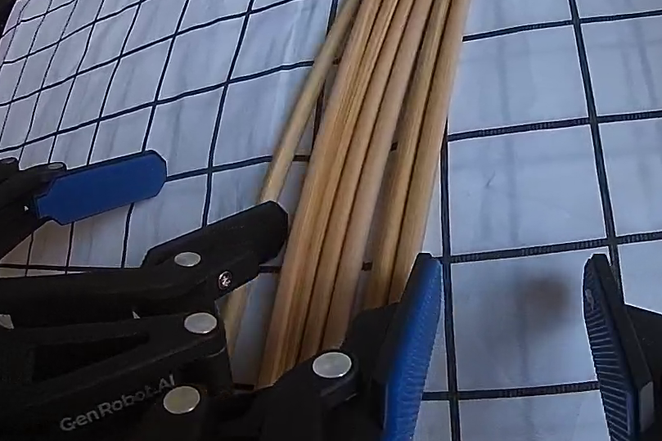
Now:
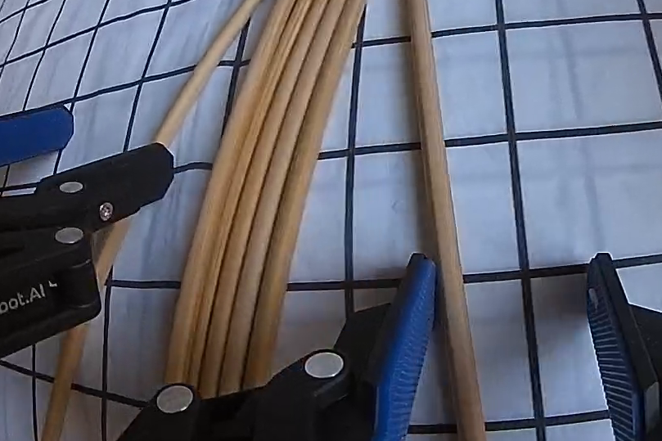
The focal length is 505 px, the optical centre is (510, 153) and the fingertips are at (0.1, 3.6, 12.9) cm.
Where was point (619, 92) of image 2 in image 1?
out of view
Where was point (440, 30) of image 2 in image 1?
[519, 26]
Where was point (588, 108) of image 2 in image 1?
[660, 92]
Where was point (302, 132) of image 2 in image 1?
[397, 121]
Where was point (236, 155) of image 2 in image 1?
[333, 145]
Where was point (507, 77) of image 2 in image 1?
[585, 66]
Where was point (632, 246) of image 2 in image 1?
out of view
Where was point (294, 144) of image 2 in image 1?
[390, 132]
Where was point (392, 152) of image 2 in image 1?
[482, 137]
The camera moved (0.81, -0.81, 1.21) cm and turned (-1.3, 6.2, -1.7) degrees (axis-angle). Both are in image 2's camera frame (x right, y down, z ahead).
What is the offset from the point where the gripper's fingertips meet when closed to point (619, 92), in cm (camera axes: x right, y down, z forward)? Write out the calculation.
In image 1: out of view, so can't triangulate
Estimated depth ≈ 13.9 cm
Right of the camera = (x - centre x) * depth / focal length = (619 - 510) * 13.9 / 505 = 3.0 cm
Down from the camera = (y - centre y) * depth / focal length = (92 - 153) * 13.9 / 505 = -1.7 cm
From the fingertips = (right, down, depth) - fingertips = (3.0, -1.7, 13.9) - (0.1, 3.6, 12.9) = (2.9, -5.3, 1.0) cm
Between the fingers? no
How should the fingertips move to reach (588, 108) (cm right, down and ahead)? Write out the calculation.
In image 1: (660, 92)
Lens distortion: too large to triangulate
Estimated depth ≈ 13.8 cm
Right of the camera = (x - centre x) * depth / focal length = (588 - 510) * 13.8 / 505 = 2.1 cm
Down from the camera = (y - centre y) * depth / focal length = (108 - 153) * 13.8 / 505 = -1.2 cm
From the fingertips = (right, down, depth) - fingertips = (2.1, -1.2, 13.8) - (0.1, 3.6, 12.9) = (2.0, -4.8, 0.9) cm
Between the fingers? no
